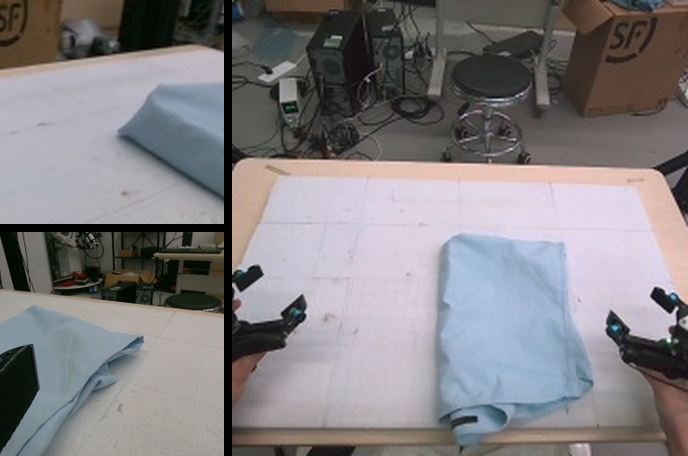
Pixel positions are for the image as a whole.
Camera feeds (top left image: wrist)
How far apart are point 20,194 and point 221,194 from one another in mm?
145

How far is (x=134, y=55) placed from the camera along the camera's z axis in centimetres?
71.7

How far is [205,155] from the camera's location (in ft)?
1.125

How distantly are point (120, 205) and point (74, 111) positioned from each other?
15.9 centimetres

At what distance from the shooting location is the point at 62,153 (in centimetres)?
34.5

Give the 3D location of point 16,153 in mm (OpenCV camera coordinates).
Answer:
(-76, 34, 331)

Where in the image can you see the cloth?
[221, 130]

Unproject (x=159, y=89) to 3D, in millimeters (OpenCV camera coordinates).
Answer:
(38, -19, 384)

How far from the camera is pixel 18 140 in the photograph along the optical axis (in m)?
0.352

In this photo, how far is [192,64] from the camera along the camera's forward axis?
26.85 inches

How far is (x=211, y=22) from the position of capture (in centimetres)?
395.8

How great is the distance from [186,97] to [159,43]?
1235 millimetres

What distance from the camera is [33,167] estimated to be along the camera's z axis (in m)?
0.318

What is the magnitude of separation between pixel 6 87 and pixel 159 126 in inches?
7.38

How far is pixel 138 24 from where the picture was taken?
3.134 m

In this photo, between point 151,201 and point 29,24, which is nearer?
point 151,201

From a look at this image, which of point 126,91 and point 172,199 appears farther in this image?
point 126,91

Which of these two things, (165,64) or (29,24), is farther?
(29,24)
